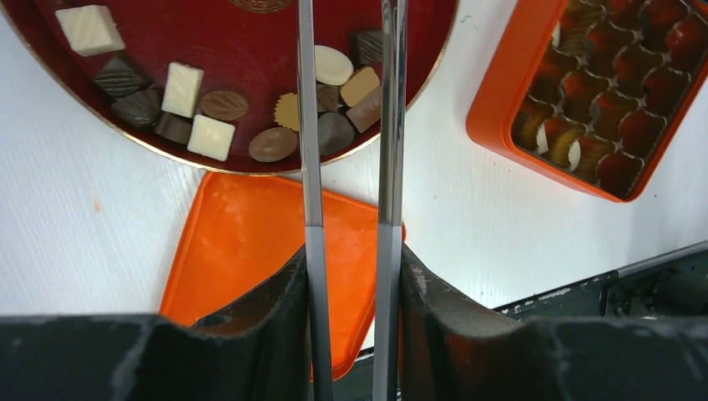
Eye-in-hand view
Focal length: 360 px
If this image were rotated 180 degrees, which side of the gripper would the white square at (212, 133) be on, left or right?
Right
Rotating the image by a full turn, which half holds the white square, left or right?
Left
